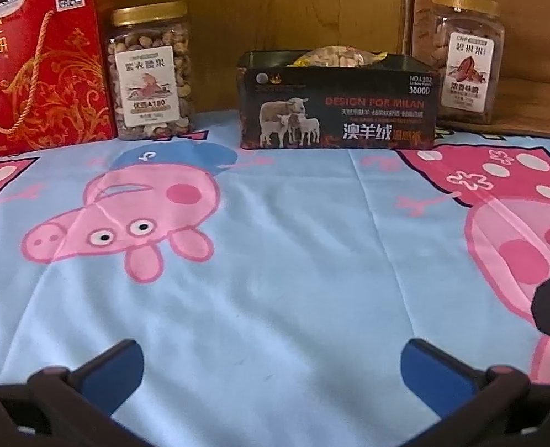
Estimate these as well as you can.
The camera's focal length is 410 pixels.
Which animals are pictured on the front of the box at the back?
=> Sheep
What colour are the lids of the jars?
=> The lids of the jars are gold.
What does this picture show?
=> A gripper's two fingers reach over a cartoon pig tablecloth, with two jars of nuts, a dark box holding a packet and a red bag lined up at the back.
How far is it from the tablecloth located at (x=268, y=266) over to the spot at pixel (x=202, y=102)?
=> roughly 14.4 inches
